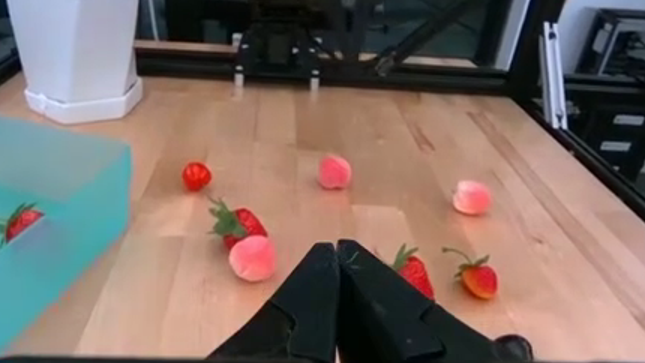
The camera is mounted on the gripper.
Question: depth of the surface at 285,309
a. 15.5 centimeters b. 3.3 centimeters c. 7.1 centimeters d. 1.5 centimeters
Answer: c.

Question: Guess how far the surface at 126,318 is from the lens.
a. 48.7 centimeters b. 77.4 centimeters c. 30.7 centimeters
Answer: c.

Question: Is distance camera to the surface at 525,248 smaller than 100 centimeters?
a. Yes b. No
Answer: a.

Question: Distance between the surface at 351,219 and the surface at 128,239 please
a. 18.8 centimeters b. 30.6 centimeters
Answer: a.

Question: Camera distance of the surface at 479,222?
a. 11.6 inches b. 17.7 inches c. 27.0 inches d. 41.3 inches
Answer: b.

